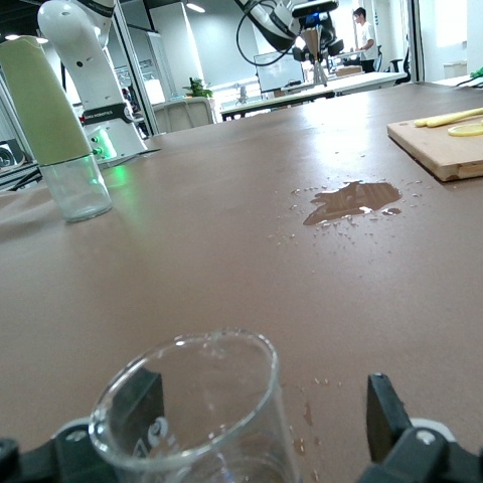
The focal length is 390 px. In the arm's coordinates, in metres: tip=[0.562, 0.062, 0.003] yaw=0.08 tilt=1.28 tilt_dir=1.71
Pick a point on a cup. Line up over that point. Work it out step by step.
Cup: pixel (193, 409)
Going straight down, the gripper lands at: (267, 384)
Error right in the image ≈ -0.023 m
Error up in the image ≈ -0.021 m
Image right, in the arm's axes = (cos(yaw), sin(yaw)) = (cos(0.08), sin(0.08)) = (0.997, 0.080)
Image up, in the arm's axes = (-sin(yaw), cos(yaw)) = (-0.080, 0.997)
Move = error right × image right + error up × image up = -0.023 × (0.997, 0.080) + (-0.021) × (-0.080, 0.997) = (-0.021, -0.023) m
New position = tip + move = (0.562, 0.062) + (-0.021, -0.023) = (0.541, 0.039) m
Distance to move = √((-0.021)² + (-0.023)²) = 0.031 m
Lined up before moving (within 0.02 m)? 0.031 ≥ 0.02, so no
